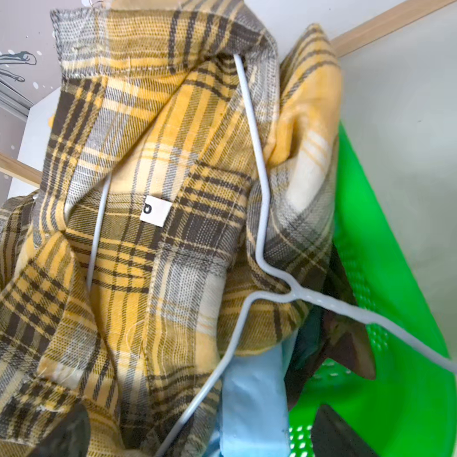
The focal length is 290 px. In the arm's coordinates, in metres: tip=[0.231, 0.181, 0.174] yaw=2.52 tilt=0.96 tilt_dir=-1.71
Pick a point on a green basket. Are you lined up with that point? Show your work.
Green basket: at (398, 410)
Spot straight below the gripper: (280, 399)
Error right in the picture ≈ 0.053 m
Error up in the picture ≈ -0.002 m
Picture right, in the arm's axes = (cos(yaw), sin(yaw)) = (cos(2.52), sin(2.52)) = (-0.813, 0.582)
Picture up, in the arm's axes = (-sin(yaw), cos(yaw)) = (-0.582, -0.813)
Move = error right * picture right + error up * picture up = 0.053 * (-0.813, 0.582) + (-0.002) * (-0.582, -0.813) = (-0.042, 0.032) m
Target = tip + move = (0.231, 0.181) + (-0.042, 0.032) = (0.189, 0.213) m
Distance to move = sqrt((-0.042)^2 + 0.032^2) = 0.053 m
Lined up (within 0.02 m)? 0.053 >= 0.02, so no
